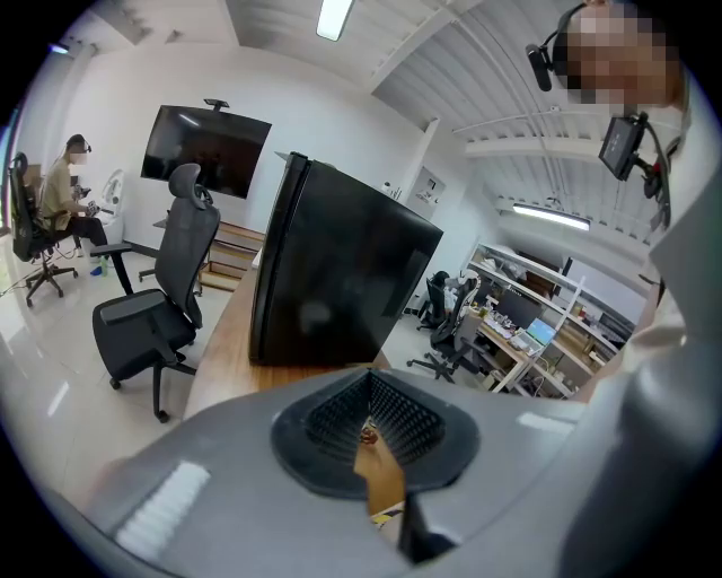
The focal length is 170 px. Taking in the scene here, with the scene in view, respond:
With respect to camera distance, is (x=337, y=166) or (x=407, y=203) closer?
(x=337, y=166)

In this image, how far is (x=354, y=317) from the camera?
418 mm

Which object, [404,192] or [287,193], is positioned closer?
[287,193]

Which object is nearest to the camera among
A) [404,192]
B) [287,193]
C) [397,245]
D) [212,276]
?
[287,193]

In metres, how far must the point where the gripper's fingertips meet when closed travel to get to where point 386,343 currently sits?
2.030

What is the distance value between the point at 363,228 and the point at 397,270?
134 mm

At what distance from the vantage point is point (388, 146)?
5.517ft

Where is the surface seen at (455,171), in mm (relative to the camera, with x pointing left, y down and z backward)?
(-1277, -1617, -1951)

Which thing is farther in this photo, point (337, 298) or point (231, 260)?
point (231, 260)

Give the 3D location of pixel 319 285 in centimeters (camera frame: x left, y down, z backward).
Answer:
(9.0, -0.3, -34.0)

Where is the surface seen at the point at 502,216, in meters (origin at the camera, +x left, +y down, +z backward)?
(-3.014, -1.528, -2.949)

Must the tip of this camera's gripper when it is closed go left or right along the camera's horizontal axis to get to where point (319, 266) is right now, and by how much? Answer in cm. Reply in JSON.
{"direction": "left", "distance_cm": 9.3}

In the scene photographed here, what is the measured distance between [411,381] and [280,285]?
29.6 centimetres

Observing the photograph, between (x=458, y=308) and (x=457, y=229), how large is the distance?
176.0 centimetres

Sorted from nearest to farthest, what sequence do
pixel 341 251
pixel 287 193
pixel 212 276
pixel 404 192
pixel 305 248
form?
pixel 287 193 < pixel 305 248 < pixel 341 251 < pixel 212 276 < pixel 404 192

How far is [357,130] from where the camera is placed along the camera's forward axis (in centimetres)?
149.4

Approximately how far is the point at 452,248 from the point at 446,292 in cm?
91.5

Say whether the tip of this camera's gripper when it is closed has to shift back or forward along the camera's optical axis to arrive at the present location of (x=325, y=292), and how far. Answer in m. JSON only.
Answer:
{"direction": "forward", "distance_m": 0.244}

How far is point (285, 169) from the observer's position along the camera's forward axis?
0.232m

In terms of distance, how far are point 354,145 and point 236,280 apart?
2003mm

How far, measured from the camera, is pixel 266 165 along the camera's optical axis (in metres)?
1.381

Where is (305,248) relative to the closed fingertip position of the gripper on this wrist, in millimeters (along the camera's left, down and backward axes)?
(114, -121, -185)

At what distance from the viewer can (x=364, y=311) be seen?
419mm

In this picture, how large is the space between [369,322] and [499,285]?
3.594 metres

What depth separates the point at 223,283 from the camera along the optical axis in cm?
154.0

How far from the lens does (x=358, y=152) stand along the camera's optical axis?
1.617 m

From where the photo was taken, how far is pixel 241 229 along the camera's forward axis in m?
1.546
